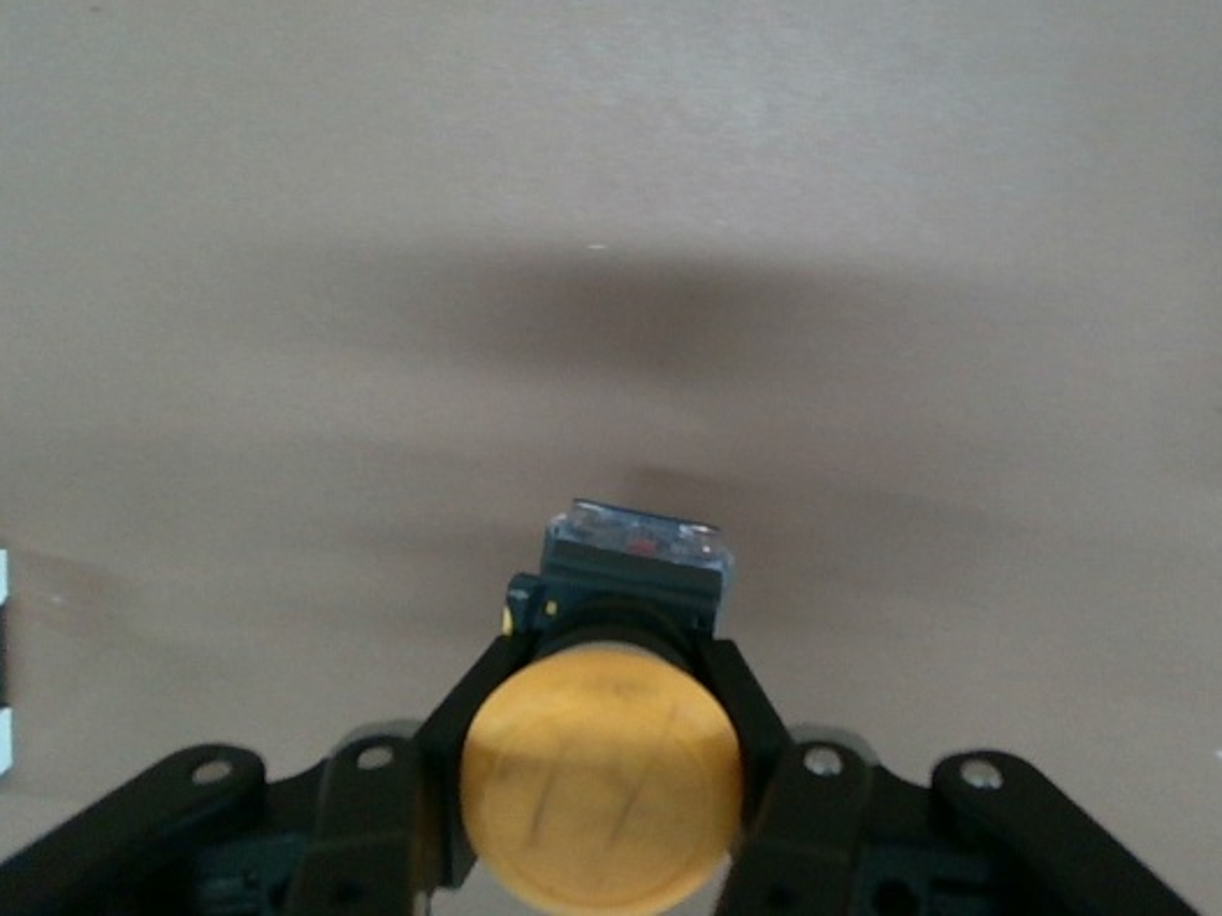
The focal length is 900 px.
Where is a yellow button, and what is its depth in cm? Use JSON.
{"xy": [599, 787], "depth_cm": 11.7}
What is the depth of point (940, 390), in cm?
24.6
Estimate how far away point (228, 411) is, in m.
0.25
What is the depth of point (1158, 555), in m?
0.25
